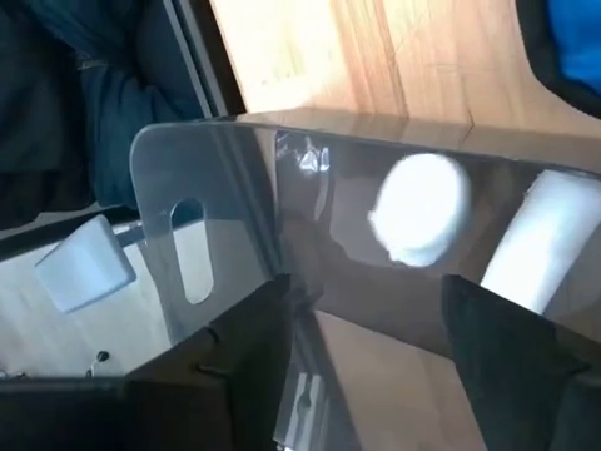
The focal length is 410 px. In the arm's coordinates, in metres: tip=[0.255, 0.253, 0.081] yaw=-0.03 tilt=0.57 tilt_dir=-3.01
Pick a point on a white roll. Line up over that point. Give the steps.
White roll: pixel (536, 251)
Where the gripper would land: (469, 190)
Gap right in the picture ≈ 0.031 m
Gap up in the picture ≈ -0.015 m
Picture right, in the arm's axes = (cos(yaw), sin(yaw)) = (cos(-0.03), sin(-0.03)) = (1.000, -0.030)
Picture up, in the arm's axes = (-sin(yaw), cos(yaw)) = (0.030, 1.000)
Move = gap right · picture right + gap up · picture up = 0.031 · (1.000, -0.030) + (-0.015) · (0.030, 1.000) = (0.031, -0.016) m
New position = tip + move = (0.255, 0.253) + (0.031, -0.016) = (0.286, 0.237) m
Distance to move = √(0.031² + (-0.016)²) = 0.035 m
Lined up to begin with (within 0.02 m)? 0.035 ≥ 0.02, so no
